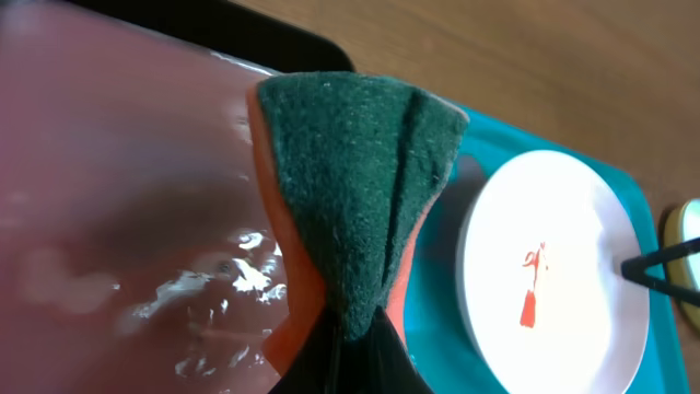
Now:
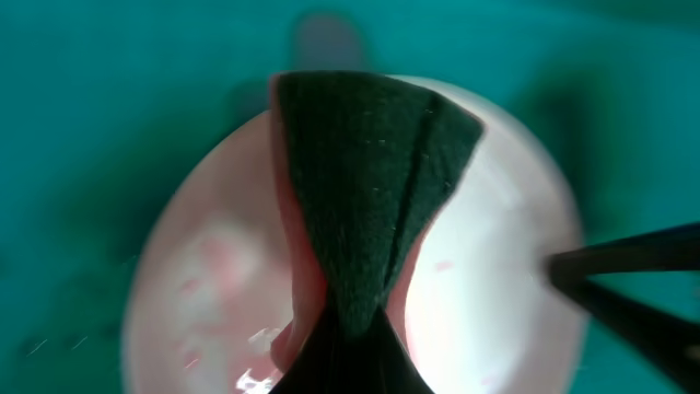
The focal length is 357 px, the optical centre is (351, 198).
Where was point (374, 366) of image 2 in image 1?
on the gripper
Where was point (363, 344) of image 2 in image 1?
on the gripper
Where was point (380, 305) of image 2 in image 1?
on the gripper
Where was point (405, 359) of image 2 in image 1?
on the gripper
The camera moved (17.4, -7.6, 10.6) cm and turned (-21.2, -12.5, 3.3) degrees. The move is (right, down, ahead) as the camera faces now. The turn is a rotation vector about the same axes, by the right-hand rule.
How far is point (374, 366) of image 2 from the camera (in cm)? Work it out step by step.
In image 1: it moves with the camera, so can't triangulate
Depth: about 6.3 cm
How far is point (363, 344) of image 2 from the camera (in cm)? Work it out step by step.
In image 1: it moves with the camera, so can't triangulate
Depth: about 7.5 cm
